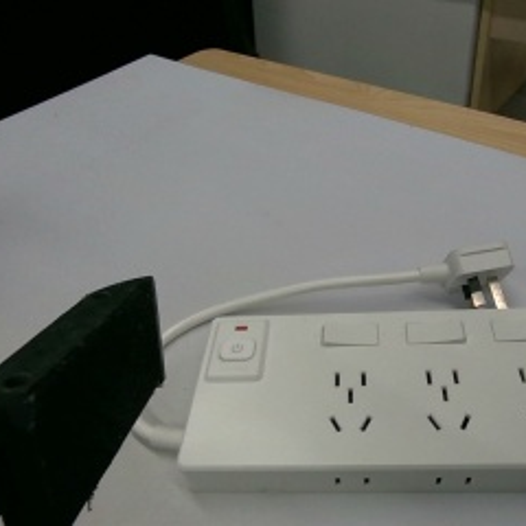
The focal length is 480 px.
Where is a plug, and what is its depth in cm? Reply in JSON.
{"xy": [481, 266], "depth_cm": 26.9}
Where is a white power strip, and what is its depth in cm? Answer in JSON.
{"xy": [391, 399], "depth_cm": 22.0}
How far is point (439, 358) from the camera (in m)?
0.23
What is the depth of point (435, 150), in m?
0.42
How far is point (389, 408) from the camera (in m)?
0.22
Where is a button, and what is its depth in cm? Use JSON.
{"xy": [426, 332], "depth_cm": 24.6}
